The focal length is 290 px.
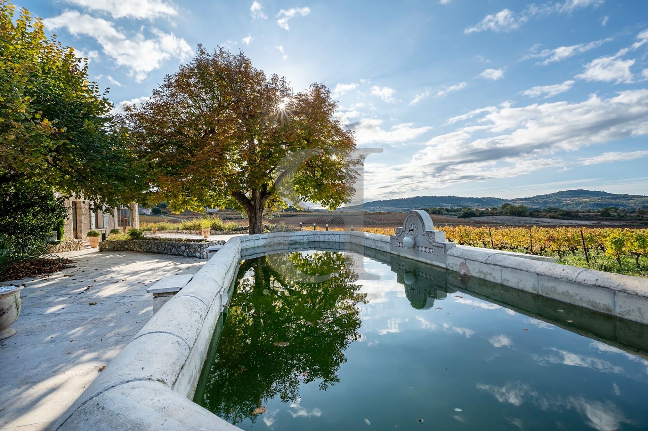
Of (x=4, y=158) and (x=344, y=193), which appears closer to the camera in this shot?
(x=4, y=158)

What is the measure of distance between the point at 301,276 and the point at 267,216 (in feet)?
58.1

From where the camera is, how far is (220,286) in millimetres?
5051

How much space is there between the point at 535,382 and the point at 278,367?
282 centimetres

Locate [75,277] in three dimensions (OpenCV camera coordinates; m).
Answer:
(-6.82, 1.71, 8.06)

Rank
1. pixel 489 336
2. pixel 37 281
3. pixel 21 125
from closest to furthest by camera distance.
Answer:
pixel 489 336 → pixel 21 125 → pixel 37 281

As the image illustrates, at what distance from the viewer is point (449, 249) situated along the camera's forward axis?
28.3 feet

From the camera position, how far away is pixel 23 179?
10.4m

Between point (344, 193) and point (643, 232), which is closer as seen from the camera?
point (643, 232)

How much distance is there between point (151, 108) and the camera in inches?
514

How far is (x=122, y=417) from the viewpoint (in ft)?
5.03

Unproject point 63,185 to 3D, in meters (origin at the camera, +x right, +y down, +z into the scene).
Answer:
(-9.09, -1.06, 10.26)

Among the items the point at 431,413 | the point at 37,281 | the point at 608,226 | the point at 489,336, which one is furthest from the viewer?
the point at 608,226

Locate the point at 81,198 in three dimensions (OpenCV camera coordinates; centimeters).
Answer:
(-1513, -103, 1831)

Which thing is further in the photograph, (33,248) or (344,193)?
(344,193)

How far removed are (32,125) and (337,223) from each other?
20.0m

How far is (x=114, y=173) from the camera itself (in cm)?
960

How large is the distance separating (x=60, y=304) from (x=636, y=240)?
11.8 metres

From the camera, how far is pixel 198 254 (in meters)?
12.1

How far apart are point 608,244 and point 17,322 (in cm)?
1170

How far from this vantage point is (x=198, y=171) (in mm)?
11711

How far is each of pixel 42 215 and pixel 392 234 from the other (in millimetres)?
14376

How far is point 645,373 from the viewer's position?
10.7ft
